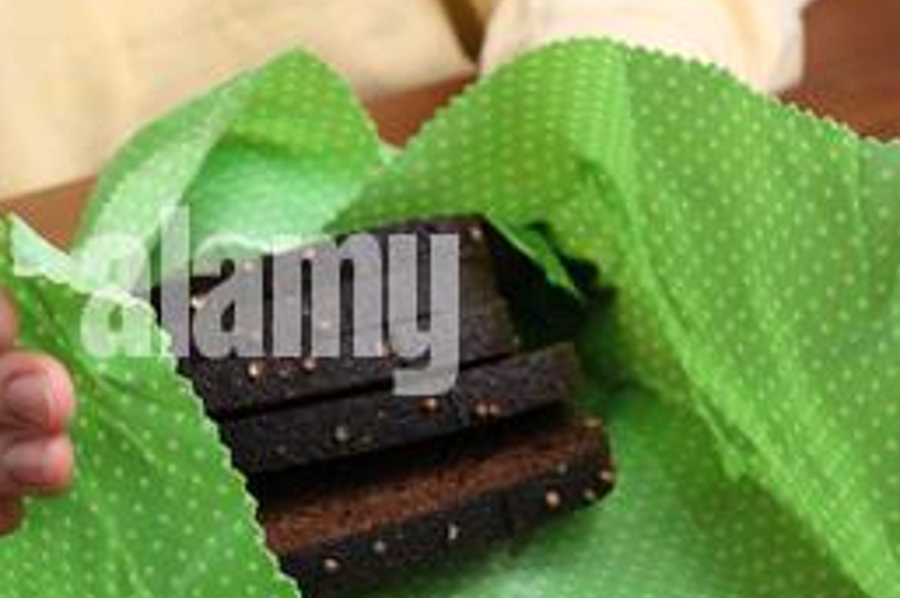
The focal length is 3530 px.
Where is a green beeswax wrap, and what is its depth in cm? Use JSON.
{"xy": [677, 361], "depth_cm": 84.5}
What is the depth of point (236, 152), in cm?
92.4
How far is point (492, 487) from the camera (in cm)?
81.4
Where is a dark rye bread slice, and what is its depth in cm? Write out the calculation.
Location: (428, 501)
Edge pixels: (271, 547), (607, 452)
Span in the image = √((607 − 271)² + (547 − 452)²) = 349 px
Real span ≈ 8.0 cm
Depth = focal length × real span / span in the image = 3530 × 8.0 / 349 = 80.9 cm
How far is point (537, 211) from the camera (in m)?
0.866
